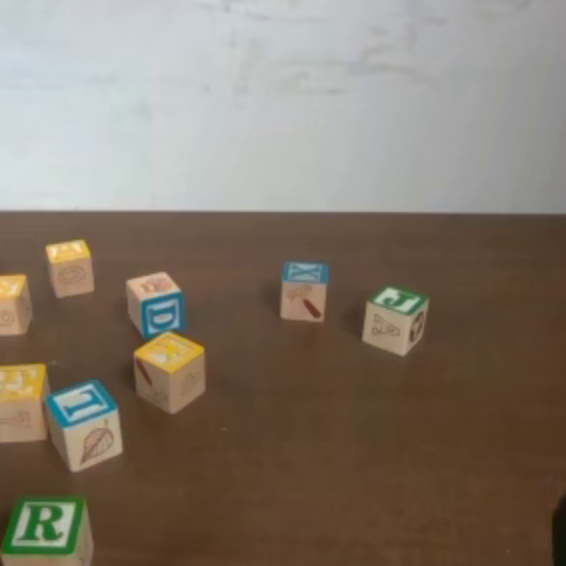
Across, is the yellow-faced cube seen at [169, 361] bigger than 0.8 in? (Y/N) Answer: Y.
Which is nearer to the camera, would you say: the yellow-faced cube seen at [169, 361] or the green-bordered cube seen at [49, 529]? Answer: The green-bordered cube.
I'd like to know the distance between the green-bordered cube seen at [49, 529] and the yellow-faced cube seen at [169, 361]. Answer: Around 12.6 cm.
